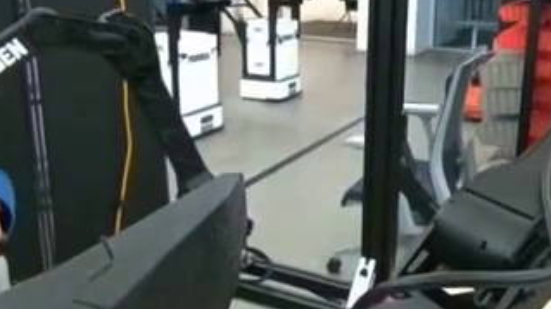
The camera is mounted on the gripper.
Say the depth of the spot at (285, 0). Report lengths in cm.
481.7 cm
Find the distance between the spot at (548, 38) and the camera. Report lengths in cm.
227.7 cm
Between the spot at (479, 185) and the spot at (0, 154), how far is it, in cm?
222.5 cm
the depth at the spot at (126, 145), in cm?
258.9 cm
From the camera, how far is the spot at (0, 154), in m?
2.250 m
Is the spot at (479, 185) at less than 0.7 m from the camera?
Yes
